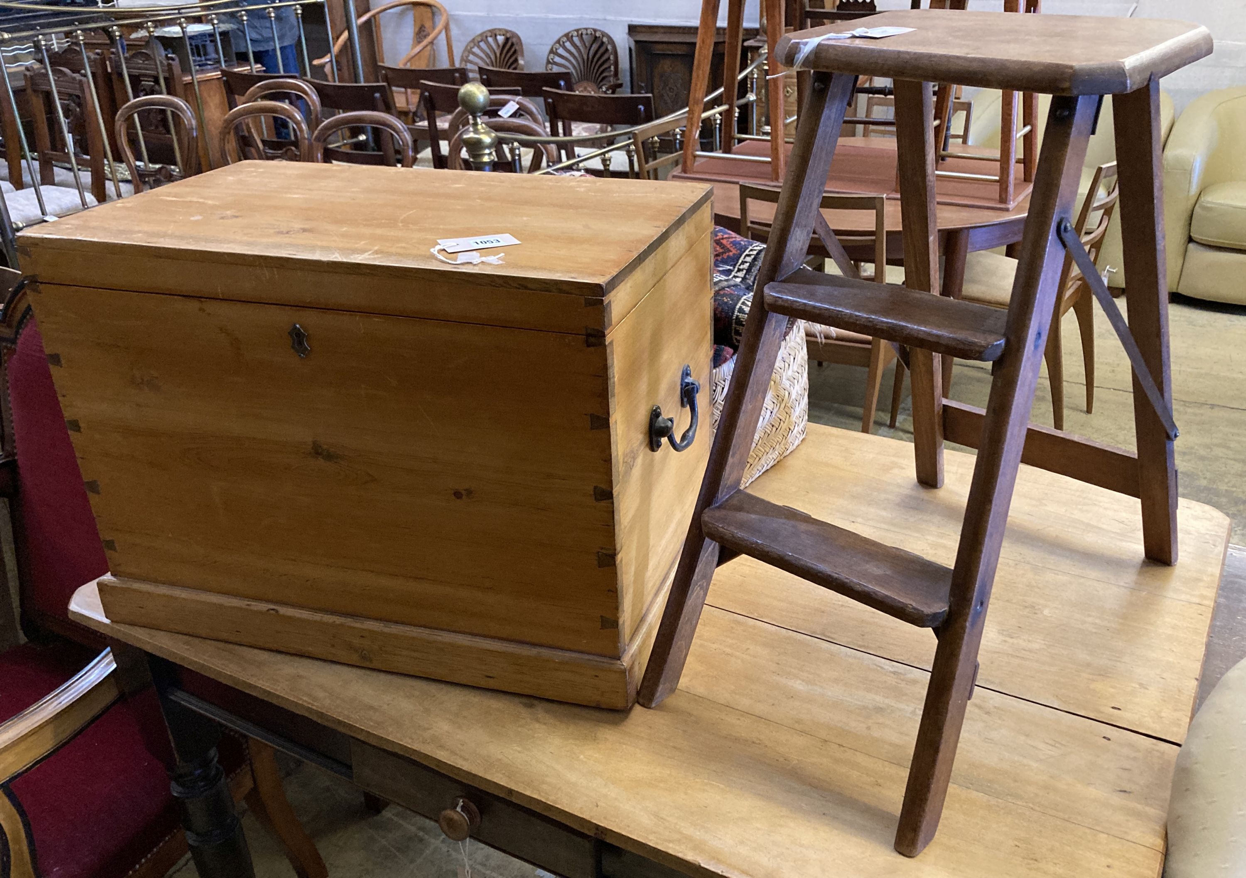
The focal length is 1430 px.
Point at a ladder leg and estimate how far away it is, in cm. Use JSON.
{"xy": [996, 470], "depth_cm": 118.9}
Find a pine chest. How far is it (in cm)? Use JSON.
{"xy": [389, 411], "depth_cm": 129.7}
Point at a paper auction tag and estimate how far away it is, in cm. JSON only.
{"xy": [847, 35], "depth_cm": 130.1}
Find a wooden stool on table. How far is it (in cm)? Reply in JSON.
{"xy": [957, 334], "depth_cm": 119.3}
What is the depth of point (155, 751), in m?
1.686
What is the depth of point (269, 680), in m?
1.419
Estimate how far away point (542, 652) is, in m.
1.361
